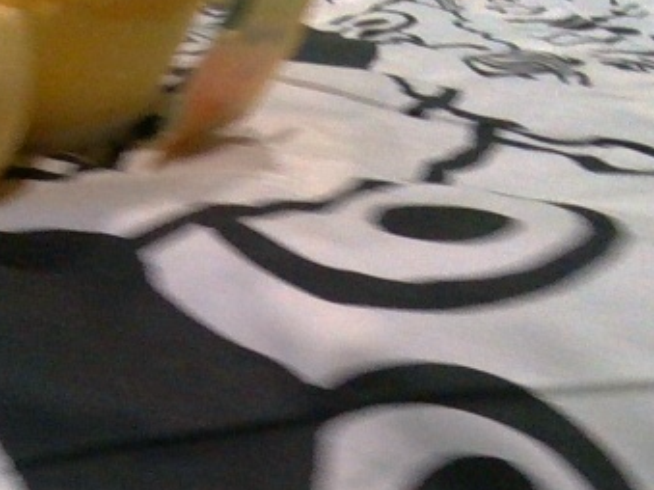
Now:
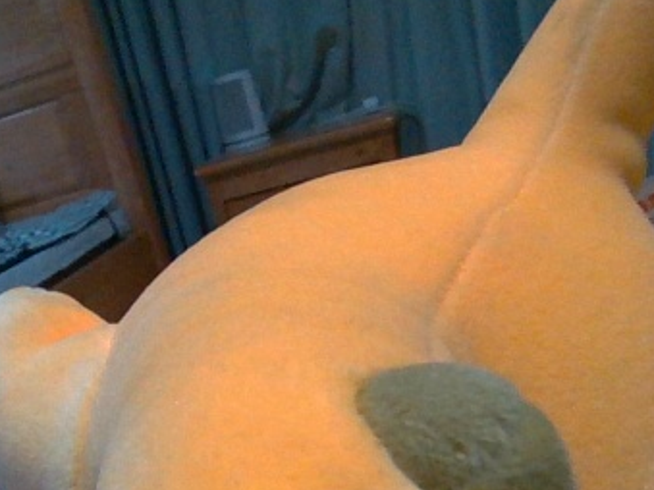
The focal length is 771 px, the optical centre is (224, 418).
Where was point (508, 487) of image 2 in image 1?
moved
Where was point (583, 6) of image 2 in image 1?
out of view
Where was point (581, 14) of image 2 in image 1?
out of view
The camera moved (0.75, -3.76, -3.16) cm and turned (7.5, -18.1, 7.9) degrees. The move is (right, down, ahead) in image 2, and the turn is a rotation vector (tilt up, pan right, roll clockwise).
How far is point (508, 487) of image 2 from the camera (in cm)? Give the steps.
Match in image 1: it moved, so can't triangulate
Depth by eye ≈ 6.5 cm
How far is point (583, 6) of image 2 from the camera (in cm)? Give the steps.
Match in image 1: out of view, so can't triangulate
Depth by eye ≈ 14.6 cm
